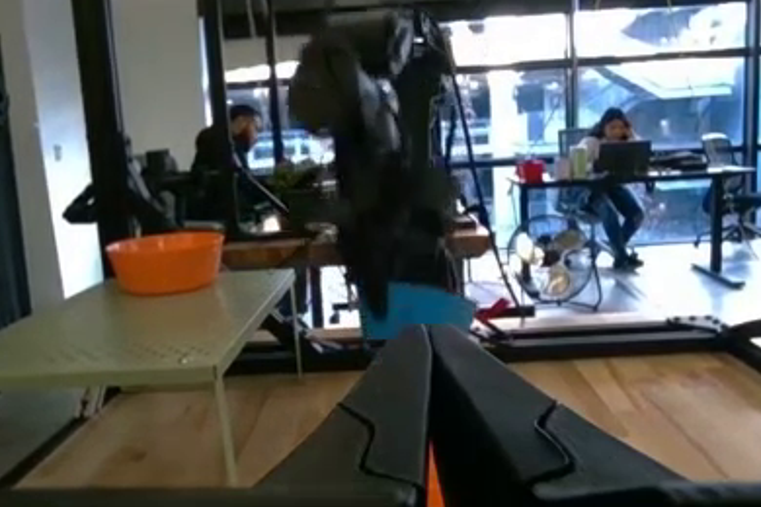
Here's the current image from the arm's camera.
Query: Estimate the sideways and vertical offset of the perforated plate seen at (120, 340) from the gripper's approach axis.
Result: left by 20.5 centimetres; down by 17.3 centimetres
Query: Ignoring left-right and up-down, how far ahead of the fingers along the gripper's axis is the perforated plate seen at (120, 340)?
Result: 32.5 centimetres
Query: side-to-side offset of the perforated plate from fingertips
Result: left by 20.5 centimetres
